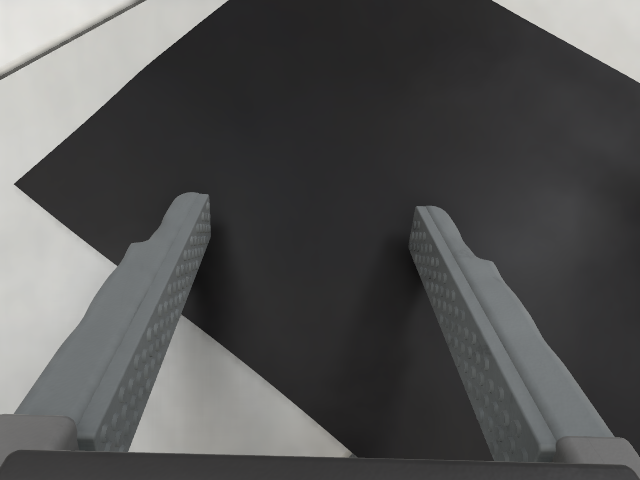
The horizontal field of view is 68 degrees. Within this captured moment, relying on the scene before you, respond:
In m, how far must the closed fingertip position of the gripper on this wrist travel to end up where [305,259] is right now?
0.014

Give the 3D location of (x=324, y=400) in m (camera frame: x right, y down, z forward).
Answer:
(0.001, 0.052, 0.152)

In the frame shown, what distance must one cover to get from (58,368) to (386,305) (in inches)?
4.21

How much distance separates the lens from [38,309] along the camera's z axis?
15.7 centimetres

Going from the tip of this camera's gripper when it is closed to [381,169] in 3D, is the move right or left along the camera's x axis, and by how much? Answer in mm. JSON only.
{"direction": "right", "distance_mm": 27}

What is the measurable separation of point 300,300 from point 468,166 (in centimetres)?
8.7

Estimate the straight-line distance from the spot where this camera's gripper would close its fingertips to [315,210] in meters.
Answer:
0.010

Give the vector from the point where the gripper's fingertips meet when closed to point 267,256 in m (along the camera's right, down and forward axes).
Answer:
(-0.016, 0.013, 0.001)

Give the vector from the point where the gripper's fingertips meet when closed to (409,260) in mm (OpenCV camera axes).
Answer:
(35, 14, 5)

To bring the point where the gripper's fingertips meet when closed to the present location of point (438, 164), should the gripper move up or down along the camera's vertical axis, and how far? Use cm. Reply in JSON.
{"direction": "up", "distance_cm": 2.3}

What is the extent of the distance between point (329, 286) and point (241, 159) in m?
0.060

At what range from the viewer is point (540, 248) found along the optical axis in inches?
7.02

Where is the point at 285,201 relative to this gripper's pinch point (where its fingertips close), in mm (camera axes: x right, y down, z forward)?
(-10, -8, 10)

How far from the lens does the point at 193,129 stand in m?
0.186

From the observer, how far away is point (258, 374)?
15.4 centimetres

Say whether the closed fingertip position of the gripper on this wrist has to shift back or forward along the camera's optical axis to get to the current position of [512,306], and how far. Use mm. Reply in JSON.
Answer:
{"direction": "back", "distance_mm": 55}

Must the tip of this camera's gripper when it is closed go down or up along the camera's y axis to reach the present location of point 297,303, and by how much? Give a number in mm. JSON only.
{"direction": "down", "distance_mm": 29}

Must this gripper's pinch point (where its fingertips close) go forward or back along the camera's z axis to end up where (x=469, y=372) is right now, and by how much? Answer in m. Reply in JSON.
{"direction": "back", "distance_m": 0.060}

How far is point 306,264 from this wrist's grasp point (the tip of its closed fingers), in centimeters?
1.6

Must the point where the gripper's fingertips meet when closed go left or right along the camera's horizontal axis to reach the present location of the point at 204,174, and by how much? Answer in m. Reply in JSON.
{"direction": "left", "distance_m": 0.041}
